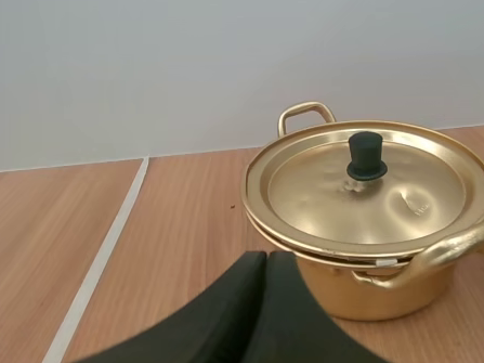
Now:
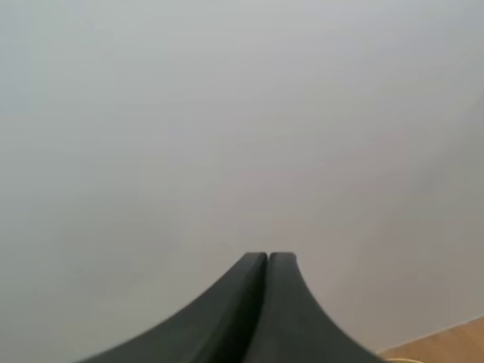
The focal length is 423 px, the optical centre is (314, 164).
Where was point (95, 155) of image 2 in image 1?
out of view
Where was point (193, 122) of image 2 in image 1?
out of view
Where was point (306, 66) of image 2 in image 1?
out of view
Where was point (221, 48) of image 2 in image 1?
out of view
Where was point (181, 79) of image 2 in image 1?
out of view
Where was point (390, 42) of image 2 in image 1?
out of view
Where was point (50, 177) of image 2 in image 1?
out of view
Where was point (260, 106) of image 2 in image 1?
out of view
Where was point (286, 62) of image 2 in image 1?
out of view
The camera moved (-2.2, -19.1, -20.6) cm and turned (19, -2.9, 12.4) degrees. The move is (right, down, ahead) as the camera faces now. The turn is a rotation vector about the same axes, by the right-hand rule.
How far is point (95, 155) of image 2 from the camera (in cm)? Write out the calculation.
Same point in image 1: out of view, so can't triangulate
Estimated depth ≈ 56.9 cm
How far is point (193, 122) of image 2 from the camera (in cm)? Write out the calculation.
Same point in image 1: out of view, so can't triangulate
Estimated depth ≈ 57.8 cm
